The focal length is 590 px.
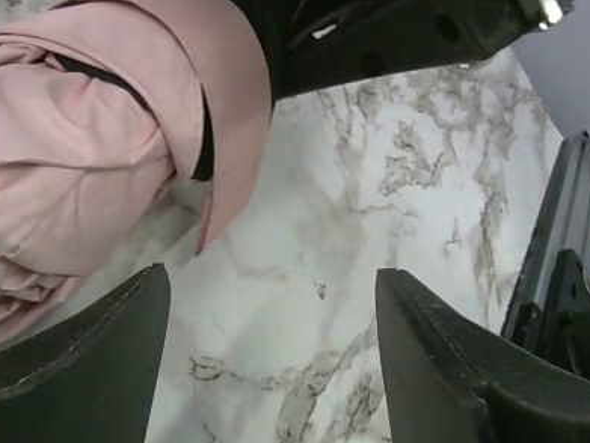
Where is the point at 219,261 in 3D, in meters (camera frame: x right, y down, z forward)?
(-0.027, 0.014, 0.212)

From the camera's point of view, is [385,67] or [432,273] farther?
[432,273]

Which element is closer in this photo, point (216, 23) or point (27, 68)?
point (27, 68)

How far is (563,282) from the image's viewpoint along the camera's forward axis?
42.2 centimetres

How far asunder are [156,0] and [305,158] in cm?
13.1

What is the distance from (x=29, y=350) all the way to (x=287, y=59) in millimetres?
119

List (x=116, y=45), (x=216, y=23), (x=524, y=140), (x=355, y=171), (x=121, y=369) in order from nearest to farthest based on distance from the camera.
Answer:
(x=121, y=369), (x=116, y=45), (x=216, y=23), (x=355, y=171), (x=524, y=140)

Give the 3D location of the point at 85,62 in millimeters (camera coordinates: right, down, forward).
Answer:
(-46, -35, 129)

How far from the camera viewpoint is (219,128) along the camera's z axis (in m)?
0.152

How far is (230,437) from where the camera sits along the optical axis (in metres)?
0.191

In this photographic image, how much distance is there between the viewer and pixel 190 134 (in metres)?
0.142

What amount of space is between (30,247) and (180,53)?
60 millimetres

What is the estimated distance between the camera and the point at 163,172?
5.55 inches

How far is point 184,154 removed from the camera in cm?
14.3

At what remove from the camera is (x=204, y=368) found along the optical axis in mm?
192

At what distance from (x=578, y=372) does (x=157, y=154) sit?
318 mm

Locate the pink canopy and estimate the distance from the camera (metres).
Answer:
[9,181], 0.112 metres

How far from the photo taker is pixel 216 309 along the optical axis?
20.4 centimetres
